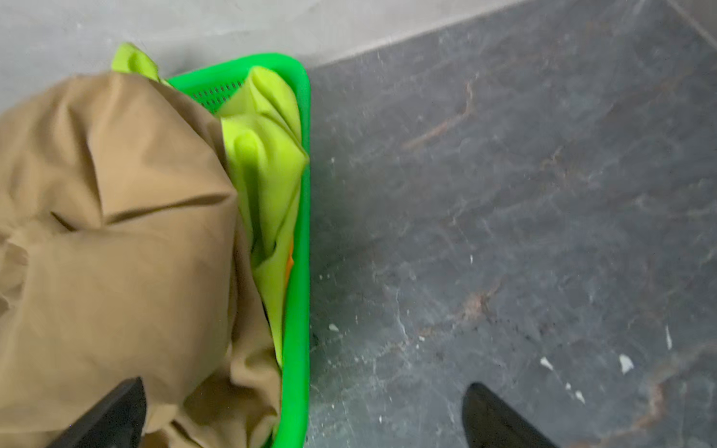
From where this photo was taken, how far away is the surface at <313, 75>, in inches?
around 17.5 inches

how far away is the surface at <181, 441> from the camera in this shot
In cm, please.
around 16.3 centimetres

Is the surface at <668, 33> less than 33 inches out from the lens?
yes

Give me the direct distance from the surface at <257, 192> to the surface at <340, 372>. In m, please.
around 0.161 metres

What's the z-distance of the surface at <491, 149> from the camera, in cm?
around 35.2 centimetres

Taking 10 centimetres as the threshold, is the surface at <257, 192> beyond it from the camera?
yes

